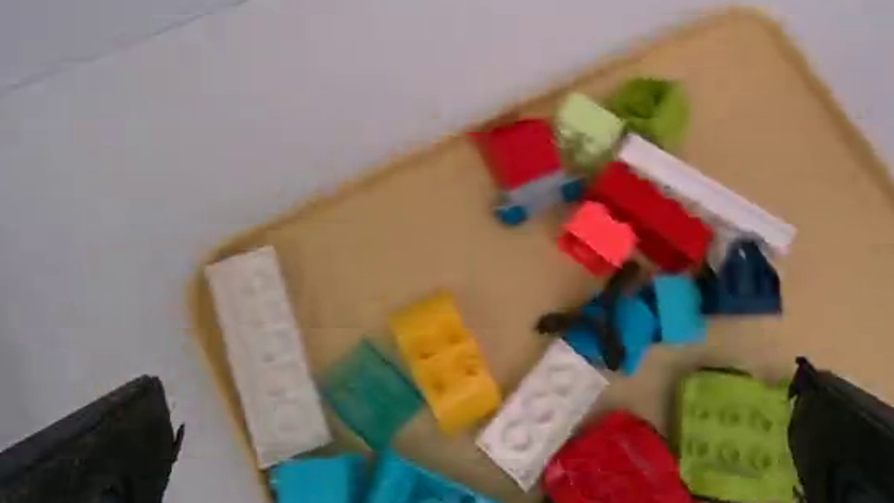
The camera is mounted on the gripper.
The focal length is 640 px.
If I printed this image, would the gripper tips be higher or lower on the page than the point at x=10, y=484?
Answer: higher
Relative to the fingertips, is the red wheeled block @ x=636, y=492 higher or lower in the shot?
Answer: lower
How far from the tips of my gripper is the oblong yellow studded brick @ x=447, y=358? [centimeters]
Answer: approx. 21.2 cm
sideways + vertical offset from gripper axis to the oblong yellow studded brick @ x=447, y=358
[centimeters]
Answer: 1.6 cm left, then 13.6 cm down
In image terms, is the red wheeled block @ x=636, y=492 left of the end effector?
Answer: no
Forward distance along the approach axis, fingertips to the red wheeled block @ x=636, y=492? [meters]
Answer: approx. 0.124 m
